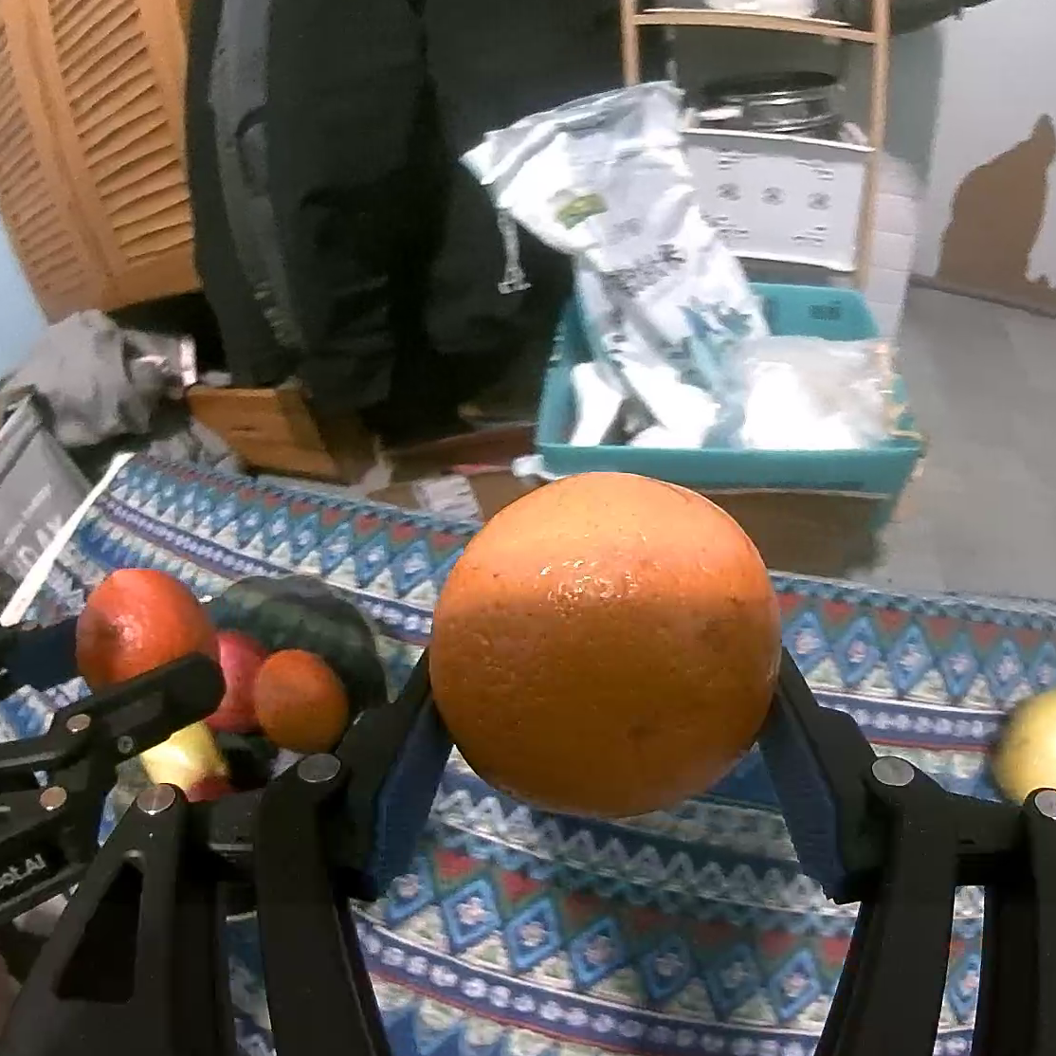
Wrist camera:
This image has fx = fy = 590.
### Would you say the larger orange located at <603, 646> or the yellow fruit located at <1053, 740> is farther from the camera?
the yellow fruit

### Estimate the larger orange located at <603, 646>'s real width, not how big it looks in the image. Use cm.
~5.7 cm

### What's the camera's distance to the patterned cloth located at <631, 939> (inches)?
~9.7 in

